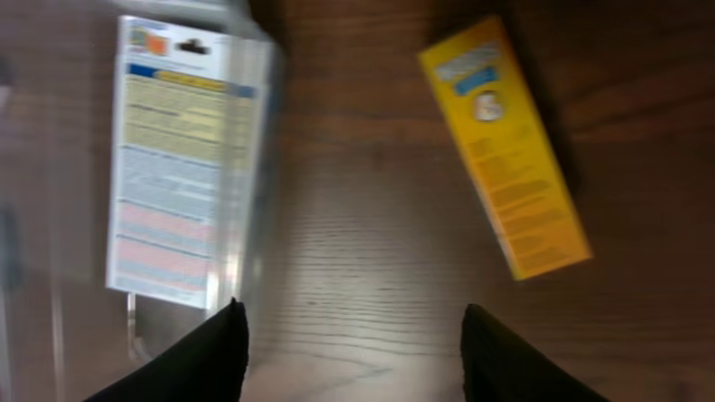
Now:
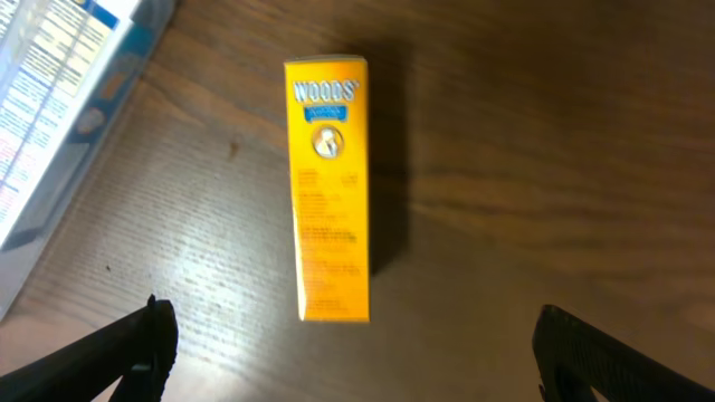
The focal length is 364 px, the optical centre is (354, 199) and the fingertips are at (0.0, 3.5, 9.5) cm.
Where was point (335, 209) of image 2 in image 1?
[517, 165]
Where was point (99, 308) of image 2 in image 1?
[316, 339]
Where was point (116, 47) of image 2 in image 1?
[262, 112]
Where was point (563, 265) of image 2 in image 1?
out of view
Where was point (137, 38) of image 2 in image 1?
[274, 98]
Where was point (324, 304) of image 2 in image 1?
[538, 256]
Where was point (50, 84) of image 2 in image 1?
[225, 165]
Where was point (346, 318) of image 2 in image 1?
[568, 261]
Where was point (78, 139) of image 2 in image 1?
[259, 202]
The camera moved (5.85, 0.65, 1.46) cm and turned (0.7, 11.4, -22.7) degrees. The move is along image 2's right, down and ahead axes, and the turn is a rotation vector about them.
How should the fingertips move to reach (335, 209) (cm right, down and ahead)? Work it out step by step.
Same point in image 1: (517, 165)
Lens distortion: small
With the camera's turn undone = (517, 165) rotated by (-0.7, -11.4, 22.7) degrees = (437, 219)
Parallax in x = 437 - 335 = 102 px
Pixels from centre = 437 - 354 = 83 px
Depth = (focal length · move right - pixels from centre · move ahead) / parallax = (364 · 5.85 - 83 · 1.46) / 102 = (2129.4 - 121.18) / 102 = 2008.22 / 102 = 19.7 cm
Right of the camera = (x - centre x) · depth / focal length = (335 - 354) · 19.7 / 364 = -1.0 cm
Down from the camera = (y - centre y) · depth / focal length = (209 - 199) · 19.7 / 364 = 0.5 cm
Offset = (right, down, depth) - fingertips = (-1.0, 0.5, 19.7) - (0.0, 3.5, 9.5) = (-1.0, -3.0, 10.2) cm
Between the fingers? no
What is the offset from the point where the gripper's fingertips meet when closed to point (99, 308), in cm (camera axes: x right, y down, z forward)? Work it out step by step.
Same point in image 1: (316, 339)
Lens distortion: small
With the camera's turn undone = (316, 339) rotated by (-0.7, -11.4, 22.7) degrees = (185, 310)
Parallax in x = 185 - 99 = 86 px
Pixels from centre = 185 - 354 = -169 px
Depth = (focal length · move right - pixels from centre · move ahead) / parallax = (364 · 5.85 - (-169) · 1.46) / 86 = (2129.4 - (-246.74)) / 86 = 2376.14 / 86 = 27.6 cm
Right of the camera ≈ -19.5 cm
Down from the camera ≈ 8.5 cm
Offset = (right, down, depth) - fingertips = (-19.5, 8.5, 27.6) - (0.0, 3.5, 9.5) = (-19.5, 5.0, 18.1) cm
Between the fingers? no
